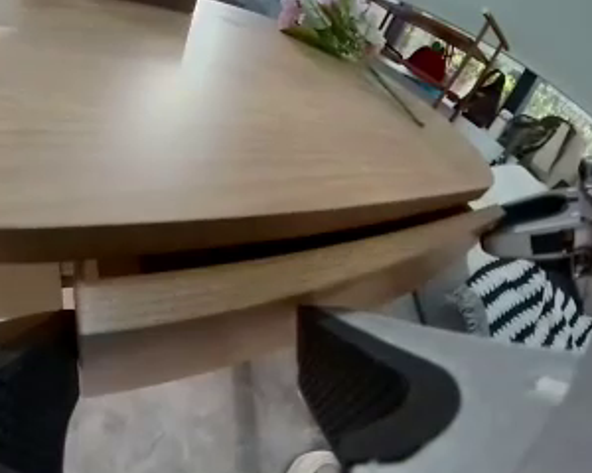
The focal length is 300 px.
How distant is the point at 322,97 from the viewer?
20.8cm

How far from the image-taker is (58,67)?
83 millimetres

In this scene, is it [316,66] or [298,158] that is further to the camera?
[316,66]

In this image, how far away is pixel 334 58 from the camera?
38.8cm

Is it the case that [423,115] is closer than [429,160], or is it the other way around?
[429,160]

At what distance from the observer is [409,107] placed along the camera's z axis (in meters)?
0.353

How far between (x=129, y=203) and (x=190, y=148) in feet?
0.118

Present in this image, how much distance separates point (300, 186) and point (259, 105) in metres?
0.063

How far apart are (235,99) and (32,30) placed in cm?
12.7

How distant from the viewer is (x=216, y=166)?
94 millimetres

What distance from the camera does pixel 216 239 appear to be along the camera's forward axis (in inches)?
3.37

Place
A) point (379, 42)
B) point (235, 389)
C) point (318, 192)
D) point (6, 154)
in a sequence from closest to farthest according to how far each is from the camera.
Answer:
point (6, 154) < point (318, 192) < point (379, 42) < point (235, 389)

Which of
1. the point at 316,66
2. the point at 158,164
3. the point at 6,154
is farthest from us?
the point at 316,66

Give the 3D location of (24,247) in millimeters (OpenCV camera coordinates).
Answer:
(-59, 6, 49)

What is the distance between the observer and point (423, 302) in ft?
2.866

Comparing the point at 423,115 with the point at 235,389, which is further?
the point at 235,389

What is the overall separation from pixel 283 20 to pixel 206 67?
319mm

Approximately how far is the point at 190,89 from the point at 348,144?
8.9 cm

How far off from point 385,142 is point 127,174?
17.0cm

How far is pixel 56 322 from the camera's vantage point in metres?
0.084

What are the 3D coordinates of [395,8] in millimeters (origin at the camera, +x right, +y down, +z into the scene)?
(578, -1059, 1256)

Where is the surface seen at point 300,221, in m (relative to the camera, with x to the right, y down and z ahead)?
(0.002, -0.005, 0.105)

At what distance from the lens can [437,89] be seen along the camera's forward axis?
128.0cm
